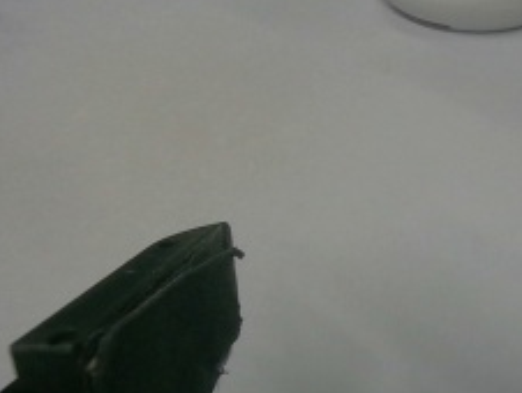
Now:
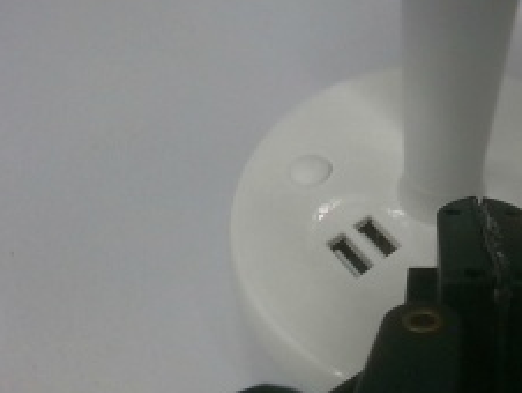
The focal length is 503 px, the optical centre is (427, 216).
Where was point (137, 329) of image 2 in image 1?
[333, 24]
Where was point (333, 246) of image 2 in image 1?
out of view
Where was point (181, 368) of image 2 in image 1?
[363, 32]
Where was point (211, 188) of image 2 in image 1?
out of view
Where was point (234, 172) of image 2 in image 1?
out of view
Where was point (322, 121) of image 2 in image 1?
out of view
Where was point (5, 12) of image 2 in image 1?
out of view
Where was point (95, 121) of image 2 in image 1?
out of view
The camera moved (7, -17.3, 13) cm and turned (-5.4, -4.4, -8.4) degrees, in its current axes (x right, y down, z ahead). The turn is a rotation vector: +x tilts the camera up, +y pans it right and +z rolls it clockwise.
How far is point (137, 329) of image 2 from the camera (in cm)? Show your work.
Same point in image 1: (333, 24)
Lens distortion: small
Without the rotation = (333, 24) rotated by (5.4, 4.4, 8.4) degrees = (403, -40)
Disparity in y = -40 - 329 = -369 px
Pixels from centre = -40 - 216 = -256 px
Depth = (focal length * move down - pixels from centre * move ahead) / disparity = (503 * (-17.3) - (-256) * 13) / (-369) = (-8701.9 - (-3328)) / (-369) = -5373.9 / (-369) = 14.6 cm
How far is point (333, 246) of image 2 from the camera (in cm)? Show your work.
Same point in image 1: out of view, so can't triangulate
Estimated depth ~ 12.8 cm
